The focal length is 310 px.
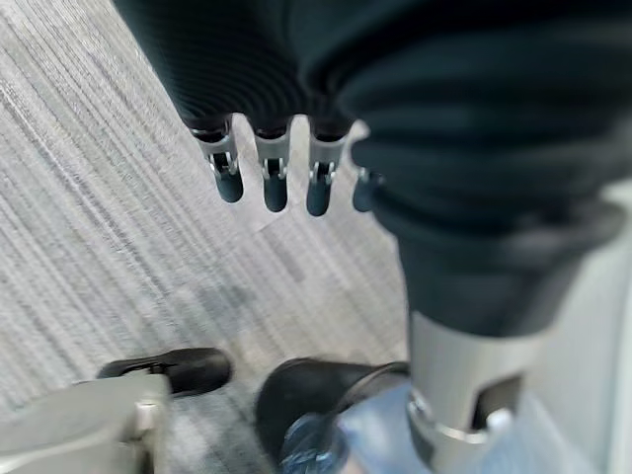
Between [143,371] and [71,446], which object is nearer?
[71,446]

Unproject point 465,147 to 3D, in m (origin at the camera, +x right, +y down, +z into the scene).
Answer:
(0.023, -0.017, 0.049)

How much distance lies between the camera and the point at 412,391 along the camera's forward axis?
3.81 inches

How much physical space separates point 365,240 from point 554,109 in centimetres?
49.1

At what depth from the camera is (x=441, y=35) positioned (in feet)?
0.144

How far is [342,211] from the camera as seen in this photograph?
52.7 cm

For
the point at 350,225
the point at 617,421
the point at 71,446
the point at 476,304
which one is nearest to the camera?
the point at 476,304

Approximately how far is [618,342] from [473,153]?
511mm

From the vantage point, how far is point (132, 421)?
0.671 ft

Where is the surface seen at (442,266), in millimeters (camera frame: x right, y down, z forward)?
(24, 2, 62)

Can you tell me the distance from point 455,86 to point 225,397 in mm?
483

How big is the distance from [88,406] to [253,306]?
265mm

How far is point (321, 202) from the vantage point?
18.8 cm

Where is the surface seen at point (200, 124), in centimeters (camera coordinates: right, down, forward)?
(-4.3, -4.6, 10.9)

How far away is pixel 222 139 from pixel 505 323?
0.127 m

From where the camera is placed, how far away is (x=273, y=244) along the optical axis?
1.599ft

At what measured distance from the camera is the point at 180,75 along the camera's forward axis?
3.07 inches

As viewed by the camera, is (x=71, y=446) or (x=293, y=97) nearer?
(x=293, y=97)

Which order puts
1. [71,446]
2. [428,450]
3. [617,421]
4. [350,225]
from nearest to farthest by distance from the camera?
1. [428,450]
2. [71,446]
3. [617,421]
4. [350,225]

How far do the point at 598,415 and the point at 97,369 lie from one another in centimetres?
63.5

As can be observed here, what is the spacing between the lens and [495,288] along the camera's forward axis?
0.060 metres

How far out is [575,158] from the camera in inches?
1.84

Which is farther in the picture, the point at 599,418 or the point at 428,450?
the point at 599,418
